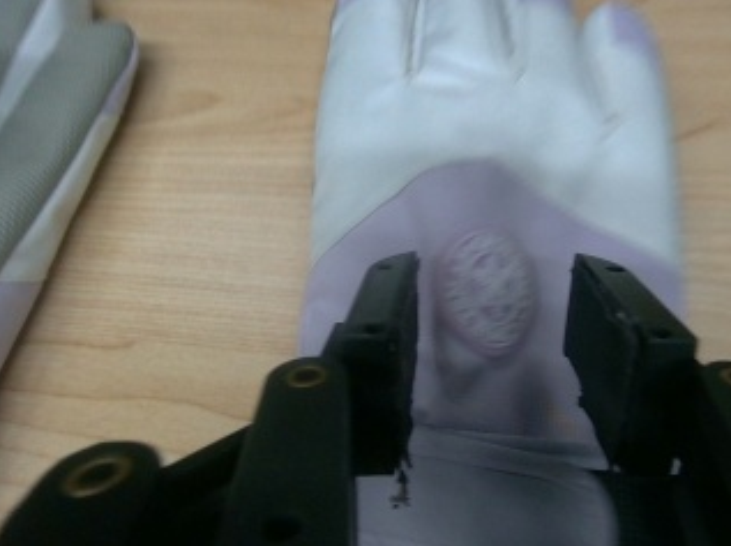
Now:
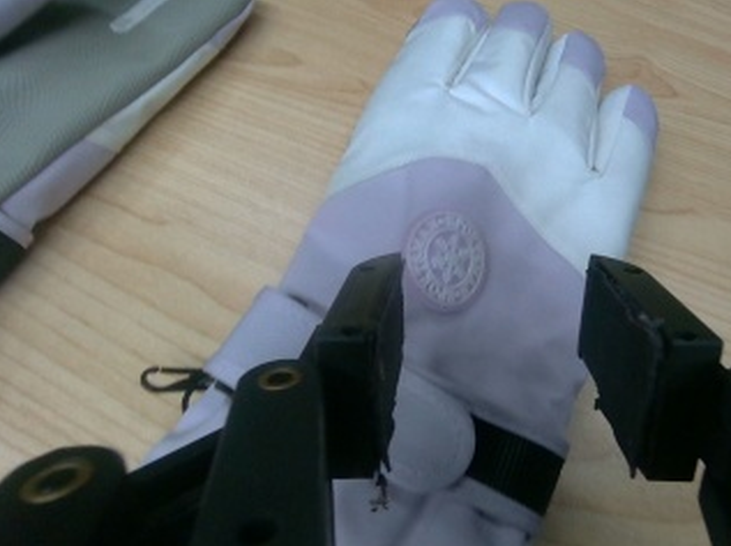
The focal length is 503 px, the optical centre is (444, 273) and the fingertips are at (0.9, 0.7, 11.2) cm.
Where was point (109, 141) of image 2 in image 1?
[28, 272]
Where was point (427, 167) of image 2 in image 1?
[427, 183]
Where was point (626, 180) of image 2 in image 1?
[648, 117]
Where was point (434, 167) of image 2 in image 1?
[435, 180]
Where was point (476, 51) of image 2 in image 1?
[421, 21]
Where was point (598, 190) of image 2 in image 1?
[624, 139]
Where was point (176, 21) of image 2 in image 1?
[53, 100]
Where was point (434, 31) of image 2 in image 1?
[362, 10]
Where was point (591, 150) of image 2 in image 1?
[598, 96]
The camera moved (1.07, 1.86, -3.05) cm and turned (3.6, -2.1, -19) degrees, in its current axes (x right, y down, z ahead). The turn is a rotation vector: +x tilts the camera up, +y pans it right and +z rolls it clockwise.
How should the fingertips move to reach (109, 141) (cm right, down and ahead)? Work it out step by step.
Same point in image 1: (28, 272)
Lens distortion: small
Corrected for the turn = (28, 272) rotated by (-3.6, 2.1, 19) degrees = (77, 175)
Parallax in y = 175 - 141 = 34 px
Pixels from centre = 175 - 273 = -98 px
Depth = (focal length × move down - pixels from centre × move ahead) / parallax = (503 × 1.86 - (-98) × (-3.05)) / 34 = (935.58 - 298.9) / 34 = 636.68 / 34 = 18.7 cm
Right of the camera ≈ -12.6 cm
Down from the camera ≈ -5.0 cm
From the fingertips = (right, down, depth) - fingertips = (-12.6, -5.0, 18.7) - (0.9, 0.7, 11.2) = (-13.5, -5.7, 7.5) cm
Between the fingers? no
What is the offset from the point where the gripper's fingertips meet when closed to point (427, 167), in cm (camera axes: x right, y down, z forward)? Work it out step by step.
Same point in image 1: (427, 183)
Lens distortion: small
Corrected for the turn = (427, 183) rotated by (-3.6, 2.1, 19) degrees = (470, 217)
Parallax in y = 217 - 167 = 50 px
Pixels from centre = 217 - 273 = -56 px
Depth = (focal length × move down - pixels from centre × move ahead) / parallax = (503 × 1.86 - (-56) × (-3.05)) / 50 = (935.58 - 170.8) / 50 = 764.78 / 50 = 15.3 cm
Right of the camera = (x - centre x) × depth / focal length = (427 - 444) × 15.3 / 503 = -0.5 cm
Down from the camera = (y - centre y) × depth / focal length = (167 - 273) × 15.3 / 503 = -3.2 cm
From the fingertips = (right, down, depth) - fingertips = (-0.5, -3.2, 15.3) - (0.9, 0.7, 11.2) = (-1.4, -3.9, 4.1) cm
Between the fingers? no
